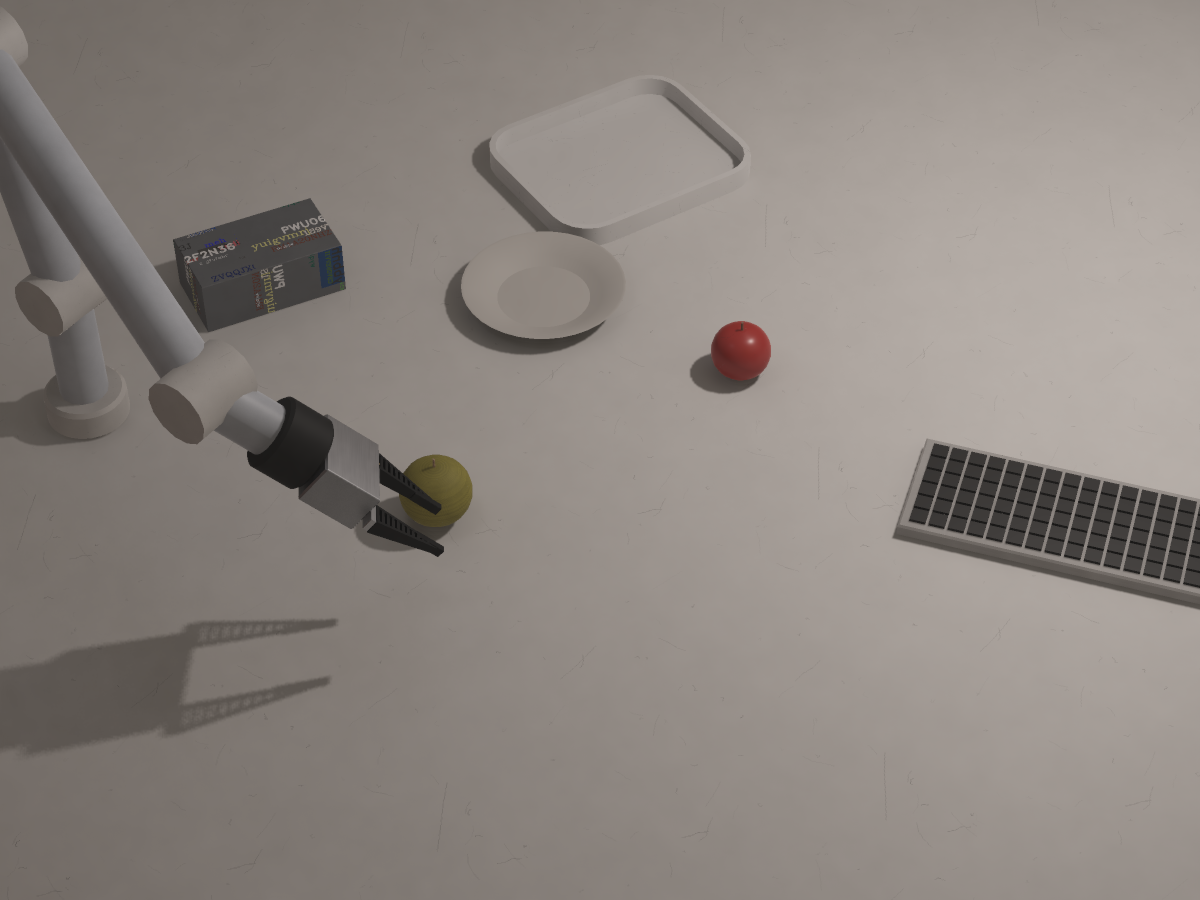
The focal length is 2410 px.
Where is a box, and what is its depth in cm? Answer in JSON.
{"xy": [259, 264], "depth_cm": 254.8}
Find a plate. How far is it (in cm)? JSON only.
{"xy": [543, 285], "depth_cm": 261.4}
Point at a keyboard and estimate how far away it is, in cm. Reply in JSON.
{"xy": [1055, 519], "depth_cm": 234.5}
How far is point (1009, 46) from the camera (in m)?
2.939
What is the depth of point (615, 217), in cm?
266.3
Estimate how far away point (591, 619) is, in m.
2.276
